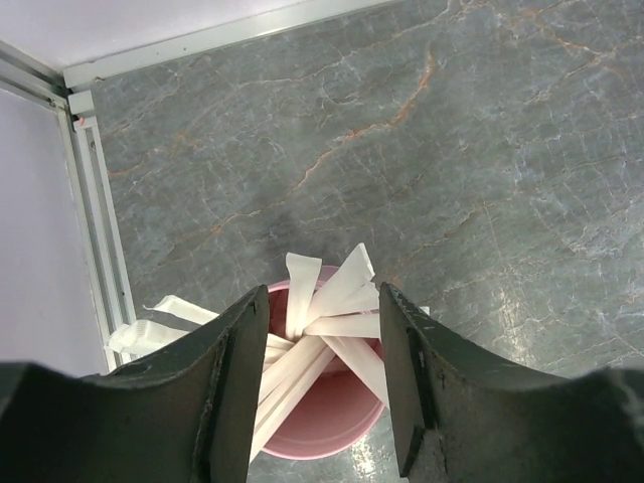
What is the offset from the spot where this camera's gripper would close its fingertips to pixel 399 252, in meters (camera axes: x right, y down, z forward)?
(0.071, -0.010, 0.228)

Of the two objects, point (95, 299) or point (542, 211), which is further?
point (95, 299)

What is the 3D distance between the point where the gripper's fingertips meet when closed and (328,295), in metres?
0.058

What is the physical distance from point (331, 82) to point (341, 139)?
5.7cm

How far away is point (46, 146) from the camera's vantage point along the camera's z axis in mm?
430

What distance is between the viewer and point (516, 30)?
368 mm

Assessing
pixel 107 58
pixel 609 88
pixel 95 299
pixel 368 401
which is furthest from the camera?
pixel 95 299

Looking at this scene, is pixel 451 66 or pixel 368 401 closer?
pixel 368 401

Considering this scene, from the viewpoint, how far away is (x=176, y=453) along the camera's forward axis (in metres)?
0.062

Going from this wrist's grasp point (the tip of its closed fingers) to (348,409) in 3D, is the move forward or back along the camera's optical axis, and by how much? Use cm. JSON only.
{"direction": "forward", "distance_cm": 11.9}

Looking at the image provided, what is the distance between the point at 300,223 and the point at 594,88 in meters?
0.302

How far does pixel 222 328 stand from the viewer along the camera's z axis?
0.098 m

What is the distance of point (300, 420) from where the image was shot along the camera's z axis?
26.5 centimetres

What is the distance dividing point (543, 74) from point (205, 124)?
0.329 meters

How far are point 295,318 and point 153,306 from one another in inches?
9.07

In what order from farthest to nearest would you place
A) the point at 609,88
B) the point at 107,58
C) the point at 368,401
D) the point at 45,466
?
the point at 107,58 > the point at 609,88 > the point at 368,401 > the point at 45,466

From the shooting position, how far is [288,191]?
1.272 ft

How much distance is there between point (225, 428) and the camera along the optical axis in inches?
3.36

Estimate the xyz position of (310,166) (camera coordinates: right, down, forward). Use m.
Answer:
(-0.017, -0.075, 0.386)

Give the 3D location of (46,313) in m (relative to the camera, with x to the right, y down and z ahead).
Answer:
(-0.276, 0.069, 0.384)

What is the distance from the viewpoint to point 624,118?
1.177ft

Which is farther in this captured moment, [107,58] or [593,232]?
[107,58]

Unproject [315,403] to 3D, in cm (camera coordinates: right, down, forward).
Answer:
(-0.9, 12.0, 29.5)

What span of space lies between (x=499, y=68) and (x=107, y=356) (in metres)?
0.509

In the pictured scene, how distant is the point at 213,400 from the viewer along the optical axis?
0.077m

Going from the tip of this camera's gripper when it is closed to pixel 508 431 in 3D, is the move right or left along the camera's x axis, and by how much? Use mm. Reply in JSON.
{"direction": "right", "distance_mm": 25}

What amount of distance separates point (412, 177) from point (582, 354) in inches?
8.96
